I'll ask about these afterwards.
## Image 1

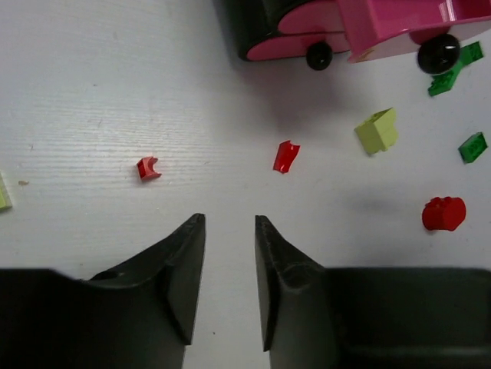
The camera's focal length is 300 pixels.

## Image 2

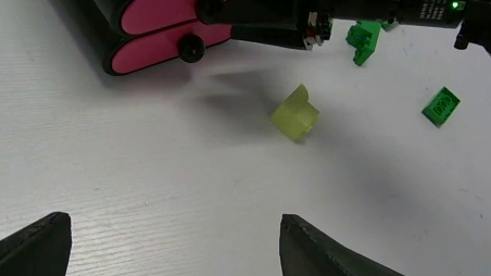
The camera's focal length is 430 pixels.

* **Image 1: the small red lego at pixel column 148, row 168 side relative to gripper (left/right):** left
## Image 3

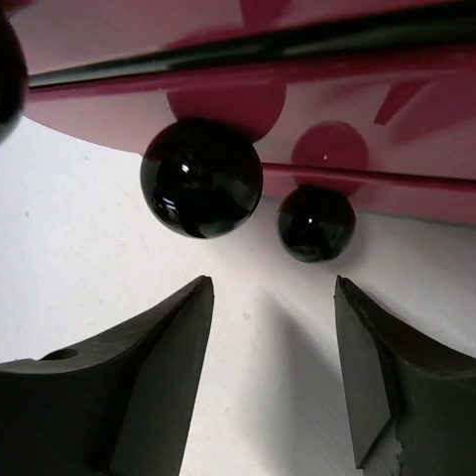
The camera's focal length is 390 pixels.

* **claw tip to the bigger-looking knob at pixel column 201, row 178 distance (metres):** 0.069
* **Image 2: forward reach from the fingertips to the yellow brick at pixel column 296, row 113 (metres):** 0.269
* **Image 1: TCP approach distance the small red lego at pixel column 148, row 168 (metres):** 0.096
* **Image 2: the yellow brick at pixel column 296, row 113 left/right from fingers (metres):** right 0.122
